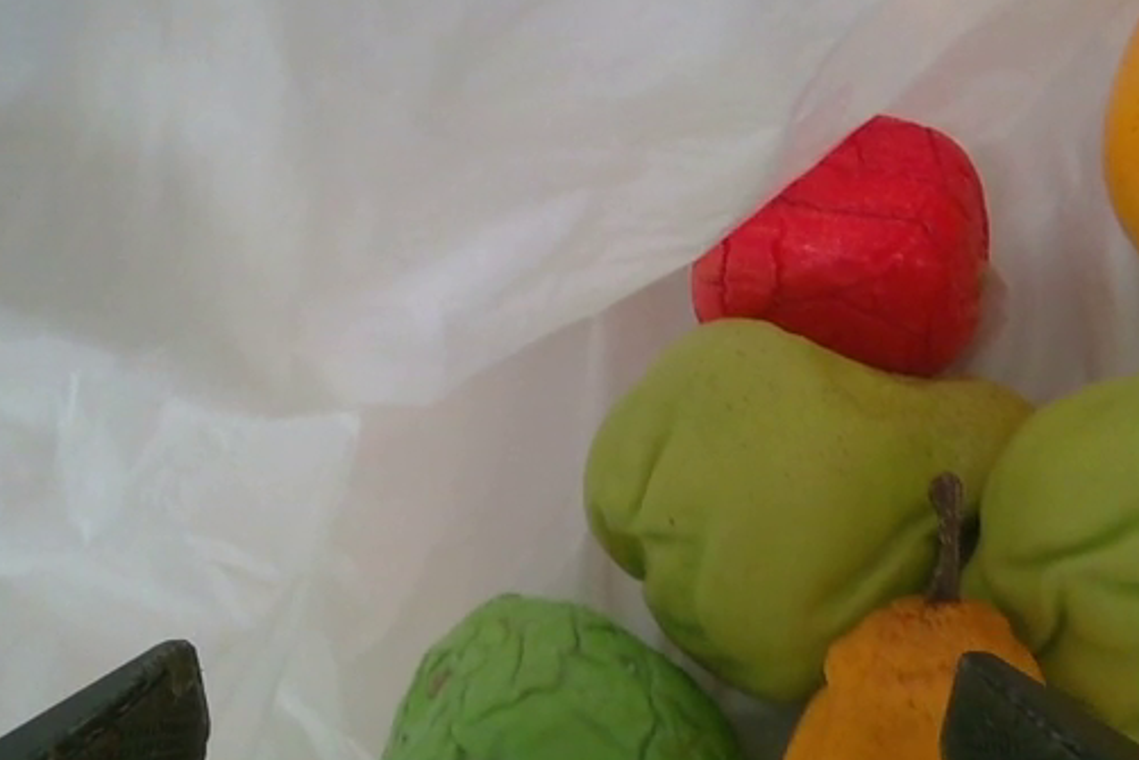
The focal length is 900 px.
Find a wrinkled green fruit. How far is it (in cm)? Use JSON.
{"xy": [758, 477], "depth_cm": 15.1}
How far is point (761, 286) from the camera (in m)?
0.177
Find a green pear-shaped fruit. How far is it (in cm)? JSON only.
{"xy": [1135, 556], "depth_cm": 11.9}
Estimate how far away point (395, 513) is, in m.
0.272
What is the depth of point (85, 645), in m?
0.307
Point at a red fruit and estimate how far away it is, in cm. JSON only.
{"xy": [863, 262], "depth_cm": 17.0}
